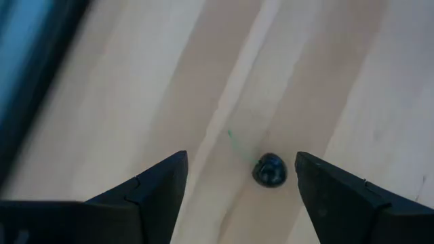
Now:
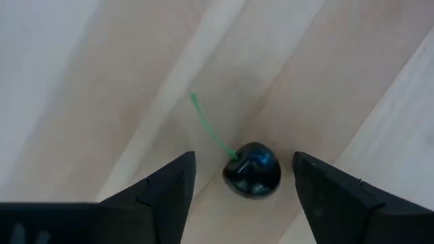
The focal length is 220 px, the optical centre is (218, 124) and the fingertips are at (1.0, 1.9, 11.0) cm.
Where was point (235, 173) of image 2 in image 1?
[259, 172]
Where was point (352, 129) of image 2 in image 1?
[327, 136]
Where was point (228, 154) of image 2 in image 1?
[253, 162]
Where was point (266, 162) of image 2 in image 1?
[277, 163]
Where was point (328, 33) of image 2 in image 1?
[300, 81]
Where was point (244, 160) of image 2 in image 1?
[263, 164]
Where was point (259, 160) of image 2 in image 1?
[273, 163]
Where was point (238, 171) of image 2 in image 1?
[261, 171]
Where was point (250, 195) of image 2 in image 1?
[269, 185]
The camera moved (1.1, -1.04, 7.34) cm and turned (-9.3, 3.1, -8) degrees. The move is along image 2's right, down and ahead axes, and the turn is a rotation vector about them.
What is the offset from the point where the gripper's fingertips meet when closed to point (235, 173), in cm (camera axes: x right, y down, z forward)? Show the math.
Same point in image 1: (259, 172)
Lens distortion: small
Corrected for the turn = (259, 172) rotated by (9.3, -3.1, 8) degrees = (242, 140)
Shift in y = 140 - 173 = -33 px
Pixels from centre = 140 - 124 = 16 px
Depth = (focal length * move down - pixels from centre * move ahead) / shift = (220 * (-1.04) - 16 * 7.34) / (-33) = (-228.8 - 117.44) / (-33) = -346.24 / (-33) = 10.5 cm
Right of the camera = (x - centre x) * depth / focal length = (235 - 218) * 10.5 / 220 = 0.8 cm
Down from the camera = (y - centre y) * depth / focal length = (173 - 124) * 10.5 / 220 = 2.3 cm
Offset = (right, down, depth) - fingertips = (0.8, 2.3, 10.5) - (1.0, 1.9, 11.0) = (-0.2, 0.4, -0.5) cm
Between the fingers? yes
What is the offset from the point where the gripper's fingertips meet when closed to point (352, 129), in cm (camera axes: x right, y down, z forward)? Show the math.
Same point in image 1: (327, 136)
Lens distortion: small
Corrected for the turn = (327, 136) rotated by (9.3, -3.1, 8) degrees = (312, 114)
Shift in x = 312 - 352 = -40 px
Pixels from centre = 312 - 218 = 94 px
Depth = (focal length * move right - pixels from centre * move ahead) / shift = (220 * 1.1 - 94 * 7.34) / (-40) = (242 - 689.96) / (-40) = -447.96 / (-40) = 11.2 cm
Right of the camera = (x - centre x) * depth / focal length = (352 - 218) * 11.2 / 220 = 6.8 cm
Down from the camera = (y - centre y) * depth / focal length = (129 - 124) * 11.2 / 220 = 0.3 cm
Offset = (right, down, depth) - fingertips = (6.8, 0.3, 11.2) - (1.0, 1.9, 11.0) = (5.8, -1.6, 0.2) cm
Between the fingers? no
